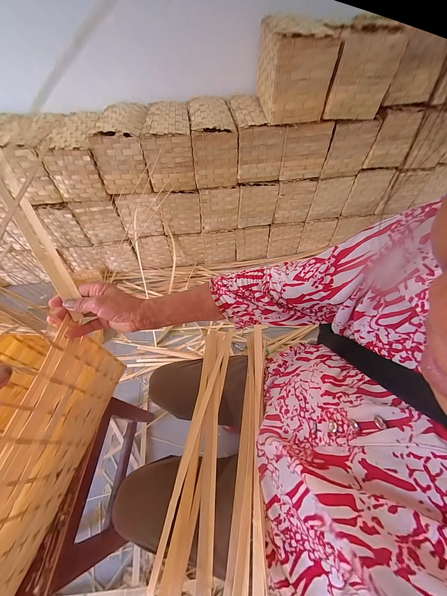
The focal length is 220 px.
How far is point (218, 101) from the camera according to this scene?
98.2 centimetres

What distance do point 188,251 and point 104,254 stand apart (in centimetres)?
44.7

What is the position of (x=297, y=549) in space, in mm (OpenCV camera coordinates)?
(104, 355, 306)

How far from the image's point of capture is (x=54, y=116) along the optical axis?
1.034 m

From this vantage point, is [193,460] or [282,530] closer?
[282,530]

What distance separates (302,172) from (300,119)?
20.6cm

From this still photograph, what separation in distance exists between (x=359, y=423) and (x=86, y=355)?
1.394 ft

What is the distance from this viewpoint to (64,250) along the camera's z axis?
1131mm

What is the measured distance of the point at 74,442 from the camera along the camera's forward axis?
1.303 ft

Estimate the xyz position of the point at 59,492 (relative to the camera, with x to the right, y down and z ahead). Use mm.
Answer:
(-295, 349, 389)

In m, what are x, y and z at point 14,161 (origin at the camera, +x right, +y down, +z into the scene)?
(-0.803, -0.523, 0.831)

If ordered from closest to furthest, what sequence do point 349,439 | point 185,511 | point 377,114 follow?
point 349,439 < point 185,511 < point 377,114

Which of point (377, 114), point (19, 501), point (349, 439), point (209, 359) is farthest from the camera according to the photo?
point (377, 114)

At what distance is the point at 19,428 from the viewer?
27.4 cm

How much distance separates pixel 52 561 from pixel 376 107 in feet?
4.533

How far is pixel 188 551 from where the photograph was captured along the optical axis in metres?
0.319

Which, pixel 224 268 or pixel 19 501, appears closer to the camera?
pixel 19 501

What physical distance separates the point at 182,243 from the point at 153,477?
99.8cm

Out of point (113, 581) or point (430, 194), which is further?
point (430, 194)

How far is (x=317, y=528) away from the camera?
0.275 meters

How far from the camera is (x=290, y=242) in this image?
1216 mm

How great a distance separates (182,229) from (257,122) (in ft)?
1.794

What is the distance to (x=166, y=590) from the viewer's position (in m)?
0.287
